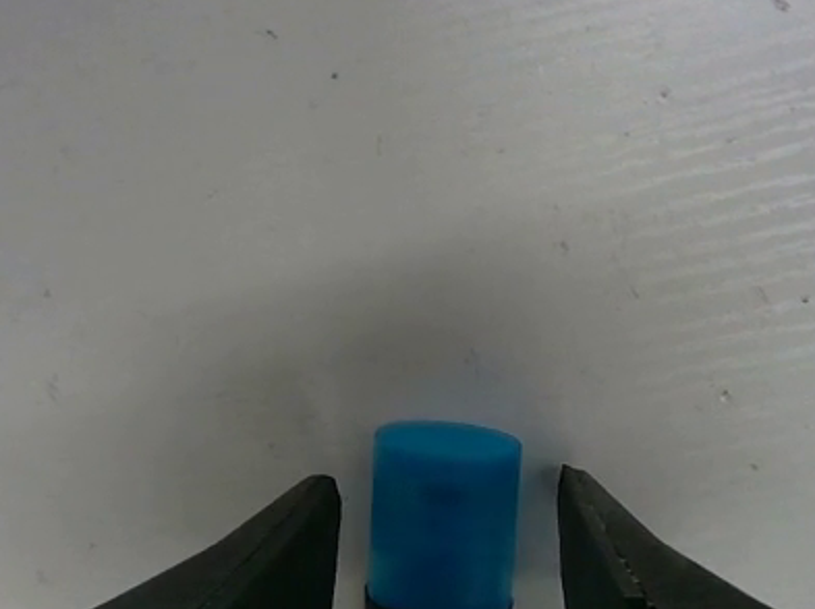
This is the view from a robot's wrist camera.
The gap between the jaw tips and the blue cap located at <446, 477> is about 1.0 centimeters.
